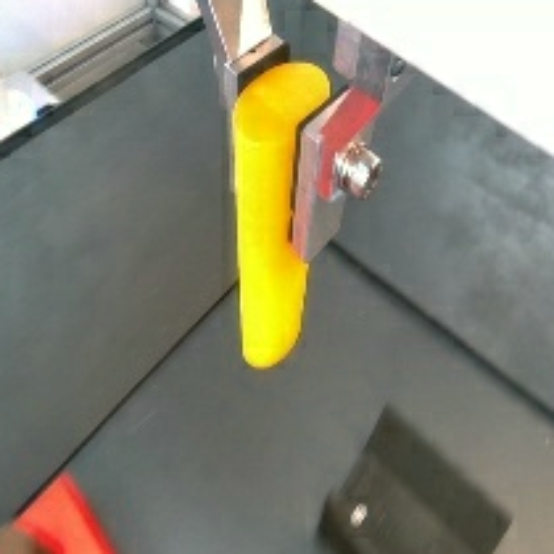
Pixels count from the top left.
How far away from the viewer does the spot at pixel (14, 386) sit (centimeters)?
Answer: about 36.4 centimeters
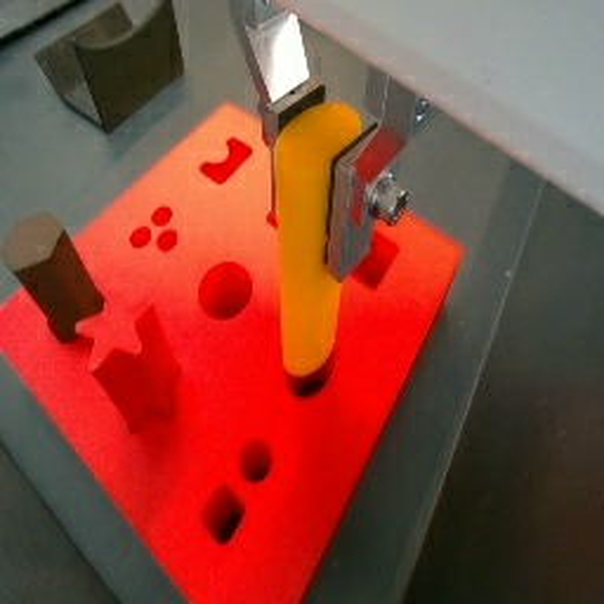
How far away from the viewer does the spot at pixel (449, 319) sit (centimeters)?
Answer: about 29.2 centimeters
